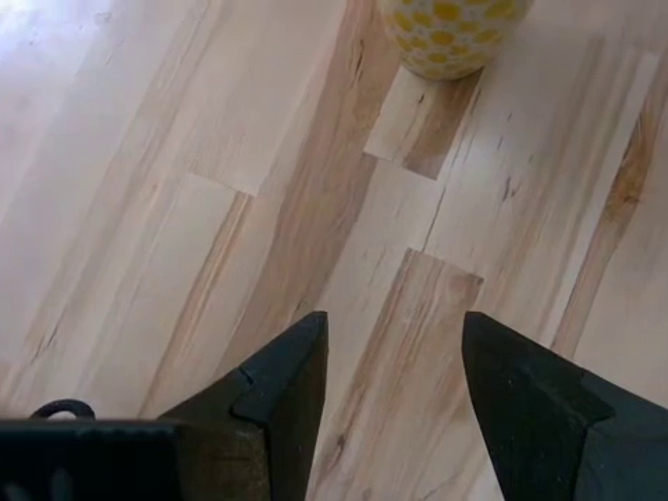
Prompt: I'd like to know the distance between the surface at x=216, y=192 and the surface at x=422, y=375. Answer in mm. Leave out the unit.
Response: 152

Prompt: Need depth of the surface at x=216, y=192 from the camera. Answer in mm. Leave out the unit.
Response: 260

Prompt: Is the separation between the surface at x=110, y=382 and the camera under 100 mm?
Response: no

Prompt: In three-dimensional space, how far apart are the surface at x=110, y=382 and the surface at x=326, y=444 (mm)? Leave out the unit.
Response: 123

